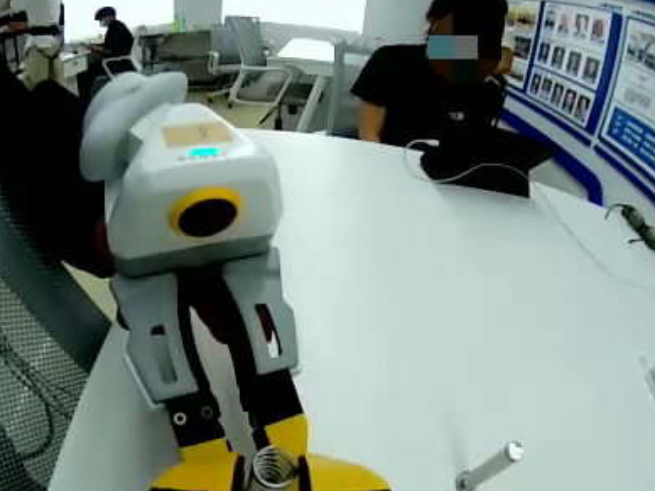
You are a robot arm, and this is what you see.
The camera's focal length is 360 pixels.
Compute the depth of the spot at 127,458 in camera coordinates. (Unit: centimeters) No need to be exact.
16 cm.
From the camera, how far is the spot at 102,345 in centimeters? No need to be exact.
23 cm.
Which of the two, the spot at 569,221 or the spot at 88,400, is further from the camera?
The spot at 569,221.
